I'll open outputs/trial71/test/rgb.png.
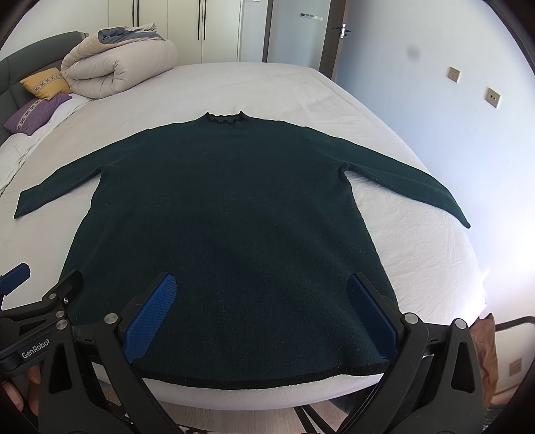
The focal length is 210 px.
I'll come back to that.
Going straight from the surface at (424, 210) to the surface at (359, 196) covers 19 cm.
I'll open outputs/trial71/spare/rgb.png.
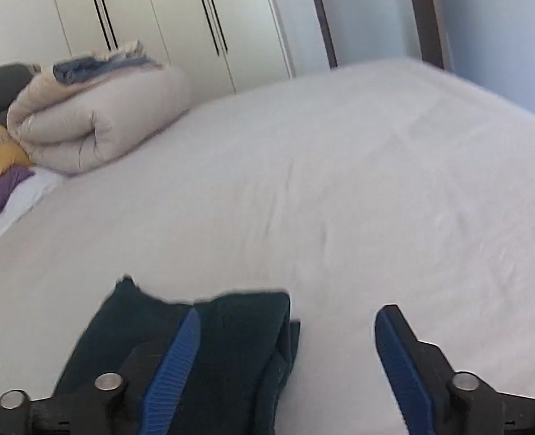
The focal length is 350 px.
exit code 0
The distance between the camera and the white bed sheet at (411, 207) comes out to 45 cm.
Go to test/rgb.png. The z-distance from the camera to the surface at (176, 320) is 21 cm.
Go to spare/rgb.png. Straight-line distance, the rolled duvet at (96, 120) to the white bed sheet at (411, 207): 102 cm.
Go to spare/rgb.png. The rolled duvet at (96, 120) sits 106 cm from the camera.
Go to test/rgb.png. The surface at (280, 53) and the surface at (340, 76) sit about 116 cm from each other.
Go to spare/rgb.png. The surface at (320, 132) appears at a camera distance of 79 cm.
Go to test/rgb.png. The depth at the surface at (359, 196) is 38 cm.
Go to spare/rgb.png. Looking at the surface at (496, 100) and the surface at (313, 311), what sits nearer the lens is the surface at (313, 311).
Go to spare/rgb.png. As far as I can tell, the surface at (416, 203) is 45 cm from the camera.
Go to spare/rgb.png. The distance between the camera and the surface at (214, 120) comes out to 120 cm.
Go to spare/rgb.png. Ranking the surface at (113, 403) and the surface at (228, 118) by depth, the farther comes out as the surface at (228, 118).
